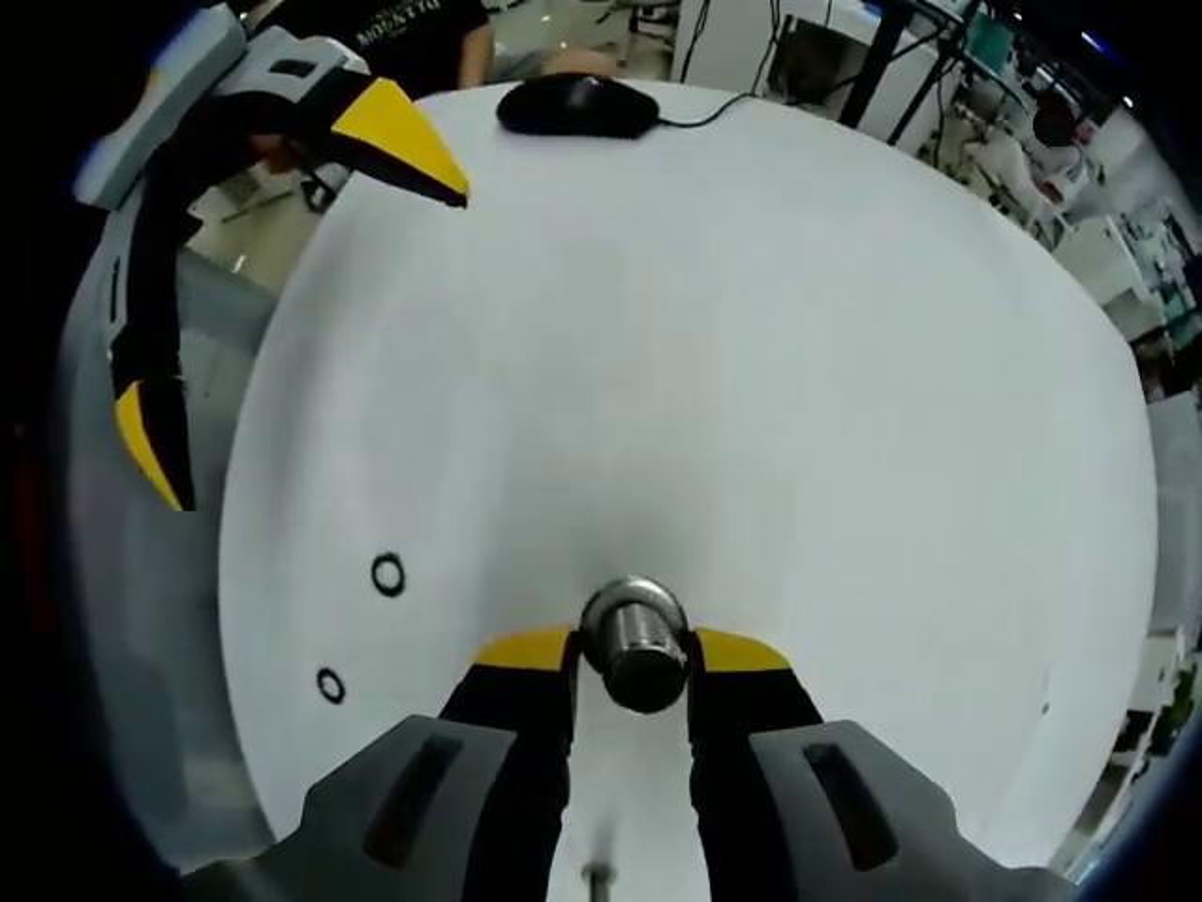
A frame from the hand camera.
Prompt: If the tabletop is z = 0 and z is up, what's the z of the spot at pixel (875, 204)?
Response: 0.0 inches

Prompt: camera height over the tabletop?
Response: 5.9 inches

